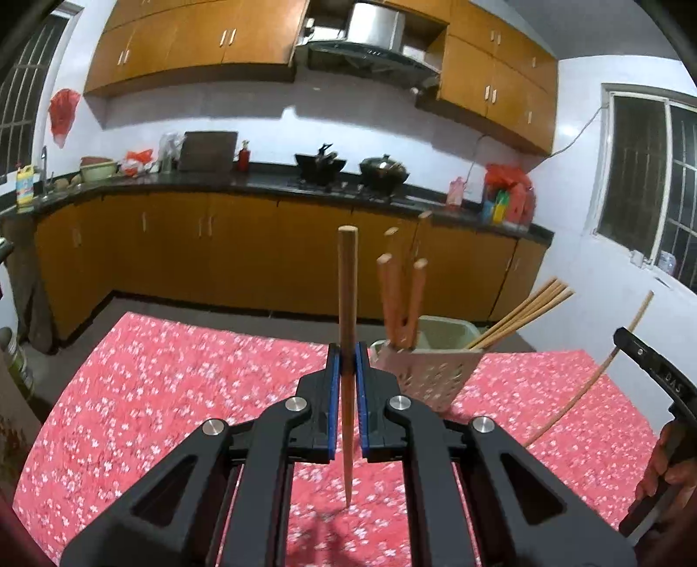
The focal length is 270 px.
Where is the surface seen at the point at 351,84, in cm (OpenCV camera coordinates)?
(2.4, -139.4, 151.3)

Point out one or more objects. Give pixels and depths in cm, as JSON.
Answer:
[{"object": "holder", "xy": [436, 371], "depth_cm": 28.7}, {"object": "red floral table", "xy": [174, 393], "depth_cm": 29.3}]

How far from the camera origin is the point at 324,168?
1411 mm

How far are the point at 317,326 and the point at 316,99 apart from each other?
1520mm

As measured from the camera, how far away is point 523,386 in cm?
43.4

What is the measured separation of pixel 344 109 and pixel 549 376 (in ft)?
6.170

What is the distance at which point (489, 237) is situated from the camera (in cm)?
154.4

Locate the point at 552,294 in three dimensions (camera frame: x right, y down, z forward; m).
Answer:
(0.222, 0.012, 0.230)

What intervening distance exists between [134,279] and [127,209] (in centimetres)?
44.7

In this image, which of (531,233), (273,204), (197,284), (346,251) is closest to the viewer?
(346,251)

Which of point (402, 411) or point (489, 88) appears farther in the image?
point (489, 88)

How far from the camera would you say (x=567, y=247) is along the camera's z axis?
1.471 m

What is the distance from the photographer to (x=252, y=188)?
122.1 centimetres

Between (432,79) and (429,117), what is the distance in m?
0.435

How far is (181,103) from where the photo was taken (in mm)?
1347

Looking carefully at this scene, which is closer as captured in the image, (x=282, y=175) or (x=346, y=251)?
(x=346, y=251)

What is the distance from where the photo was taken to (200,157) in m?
1.508

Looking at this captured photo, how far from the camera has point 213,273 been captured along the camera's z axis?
54.13 inches
